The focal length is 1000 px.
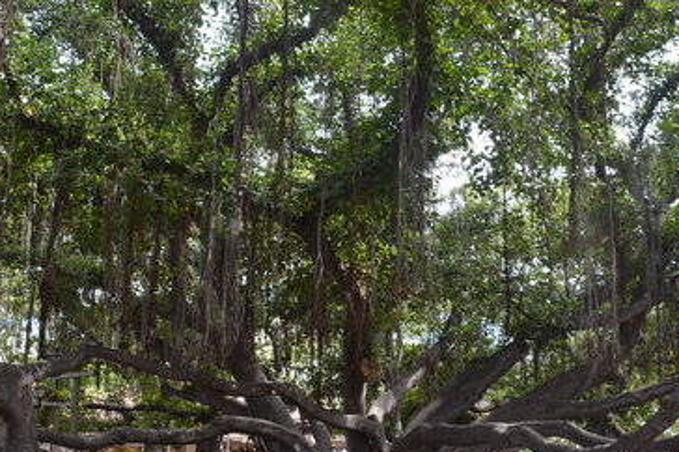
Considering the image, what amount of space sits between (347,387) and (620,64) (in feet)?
19.7

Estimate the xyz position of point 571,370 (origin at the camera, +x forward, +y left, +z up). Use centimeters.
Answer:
(1313, -307, -191)

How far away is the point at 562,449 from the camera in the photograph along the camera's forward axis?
9122mm

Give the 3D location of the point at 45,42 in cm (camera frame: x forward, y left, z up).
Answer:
(1400, 405, 254)

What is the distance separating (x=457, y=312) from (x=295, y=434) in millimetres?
2798

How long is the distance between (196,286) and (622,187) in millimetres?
5804

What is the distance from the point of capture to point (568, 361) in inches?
631

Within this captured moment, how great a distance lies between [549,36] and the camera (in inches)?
375

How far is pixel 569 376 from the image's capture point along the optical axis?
12965 millimetres

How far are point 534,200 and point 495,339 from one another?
4.13 metres

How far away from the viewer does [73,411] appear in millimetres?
12674

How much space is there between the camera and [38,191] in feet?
41.1

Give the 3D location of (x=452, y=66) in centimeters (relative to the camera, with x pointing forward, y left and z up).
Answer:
(1099, -125, 177)

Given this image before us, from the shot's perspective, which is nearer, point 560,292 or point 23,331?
point 560,292

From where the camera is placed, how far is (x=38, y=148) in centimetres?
1206

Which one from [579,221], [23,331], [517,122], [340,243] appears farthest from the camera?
[23,331]

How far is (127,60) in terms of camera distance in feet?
34.8

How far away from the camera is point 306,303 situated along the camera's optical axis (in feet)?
42.4

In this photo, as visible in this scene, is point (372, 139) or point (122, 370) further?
point (122, 370)

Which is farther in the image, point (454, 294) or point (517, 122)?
point (454, 294)

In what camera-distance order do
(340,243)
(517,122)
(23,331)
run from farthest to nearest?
(23,331), (340,243), (517,122)

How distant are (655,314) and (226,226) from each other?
678 centimetres

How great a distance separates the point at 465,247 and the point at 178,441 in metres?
4.50
